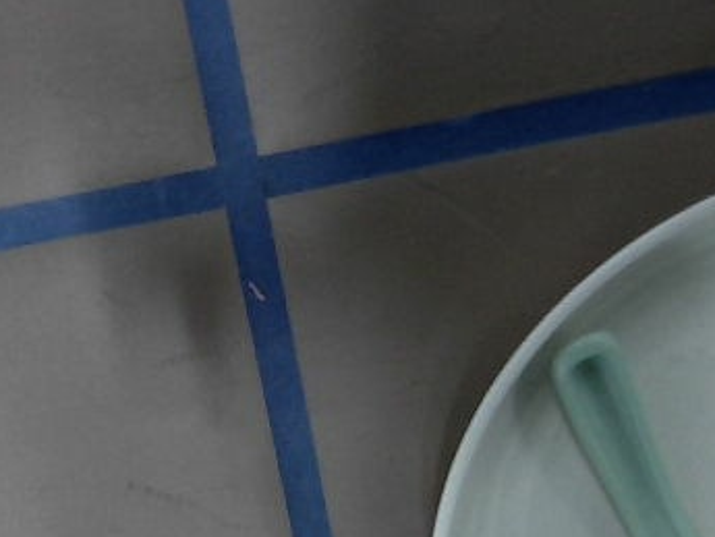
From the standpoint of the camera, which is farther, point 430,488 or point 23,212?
point 430,488

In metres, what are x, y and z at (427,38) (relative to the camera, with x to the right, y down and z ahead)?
(0.014, -0.047, 0.203)

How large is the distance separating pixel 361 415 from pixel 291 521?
0.031m

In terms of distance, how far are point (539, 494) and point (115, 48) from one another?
0.139 meters

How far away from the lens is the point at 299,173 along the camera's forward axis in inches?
8.14

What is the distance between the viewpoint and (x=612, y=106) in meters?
0.211

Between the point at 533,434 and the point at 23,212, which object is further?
the point at 533,434

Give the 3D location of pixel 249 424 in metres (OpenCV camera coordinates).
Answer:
(-0.025, 0.036, 0.217)

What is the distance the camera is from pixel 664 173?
21.4 cm

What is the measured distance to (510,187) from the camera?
0.212 meters

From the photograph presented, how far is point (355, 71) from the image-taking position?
20.3 centimetres

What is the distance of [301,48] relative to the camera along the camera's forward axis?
20.0 cm

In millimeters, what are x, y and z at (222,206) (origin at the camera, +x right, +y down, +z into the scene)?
(-29, -13, 206)

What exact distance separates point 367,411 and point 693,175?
0.088 m

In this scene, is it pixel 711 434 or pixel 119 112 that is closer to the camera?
pixel 119 112

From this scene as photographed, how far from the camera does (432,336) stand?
0.712 ft

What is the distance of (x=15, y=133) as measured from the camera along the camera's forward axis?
0.646 feet

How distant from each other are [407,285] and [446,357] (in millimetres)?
19

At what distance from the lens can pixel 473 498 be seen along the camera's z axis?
22.6 centimetres

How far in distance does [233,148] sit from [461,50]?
5.2 cm

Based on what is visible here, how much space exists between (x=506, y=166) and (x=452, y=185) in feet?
0.040
